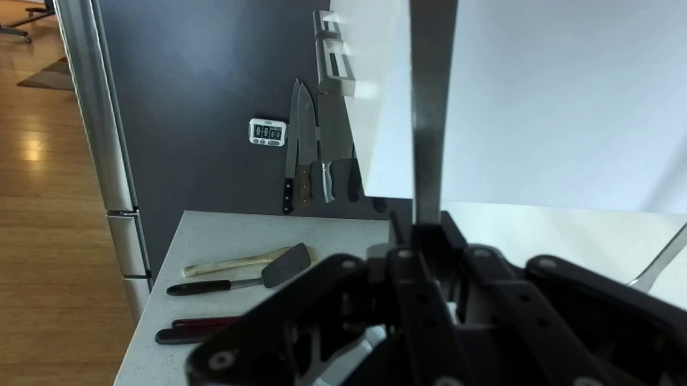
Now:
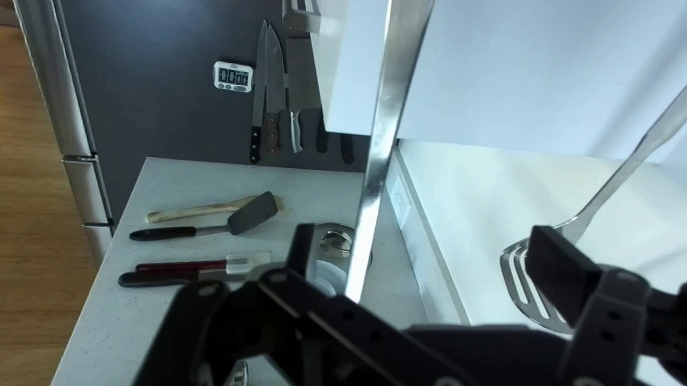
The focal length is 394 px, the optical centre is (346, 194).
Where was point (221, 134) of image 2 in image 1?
[256, 187]
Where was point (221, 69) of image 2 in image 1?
[256, 126]
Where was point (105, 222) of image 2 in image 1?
[143, 274]
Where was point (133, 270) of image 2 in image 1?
[169, 326]
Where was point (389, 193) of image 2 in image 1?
hidden
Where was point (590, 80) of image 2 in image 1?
[640, 136]
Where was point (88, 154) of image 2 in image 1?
[130, 209]
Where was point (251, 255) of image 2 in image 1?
hidden
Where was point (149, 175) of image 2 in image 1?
[186, 228]
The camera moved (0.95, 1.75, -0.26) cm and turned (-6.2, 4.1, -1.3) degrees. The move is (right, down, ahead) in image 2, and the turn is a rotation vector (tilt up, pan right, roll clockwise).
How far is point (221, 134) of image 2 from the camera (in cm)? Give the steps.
Same point in image 1: (256, 187)
Lens distortion: small
With the camera's turn undone = (256, 187) rotated by (6.2, -4.1, 1.3) degrees = (226, 141)
Disparity in y = 141 - 134 = 7 px, too small to triangulate
Depth by eye ~ 101.4 cm
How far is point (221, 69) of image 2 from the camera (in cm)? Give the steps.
Same point in image 1: (256, 126)
Lens distortion: small
With the camera's turn undone = (256, 126) rotated by (6.2, -4.1, 1.3) degrees = (225, 77)
Disparity in y = 77 - 69 = 8 px, too small to triangulate
Depth by eye ~ 89.9 cm
